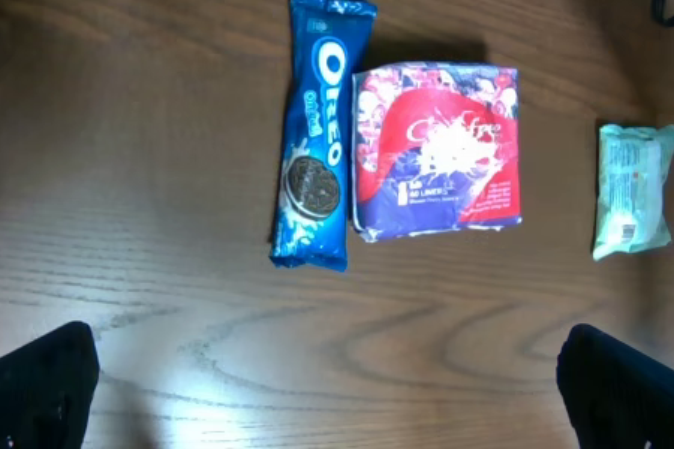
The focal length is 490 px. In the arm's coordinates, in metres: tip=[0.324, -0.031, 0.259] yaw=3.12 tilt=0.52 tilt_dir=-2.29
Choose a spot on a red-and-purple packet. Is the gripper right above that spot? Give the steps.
Red-and-purple packet: at (435, 110)
Where the gripper would land: (193, 202)
Offset right in the picture ≈ 0.158 m
Offset up in the picture ≈ 0.067 m
Picture right, in the arm's axes = (cos(yaw), sin(yaw)) = (cos(3.12), sin(3.12)) = (-1.000, 0.022)
Picture up, in the arm's axes = (-sin(yaw), cos(yaw)) = (-0.022, -1.000)
Move = offset right × picture right + offset up × picture up = 0.158 × (-1.000, 0.022) + 0.067 × (-0.022, -1.000) = (-0.159, -0.064) m
New position = tip + move = (0.324, -0.031) + (-0.159, -0.064) = (0.165, -0.095) m
Length of the move = √((-0.159)² + (-0.064)²) = 0.171 m
Lined up (within 0.02 m)? 0.171 ≥ 0.02, so no
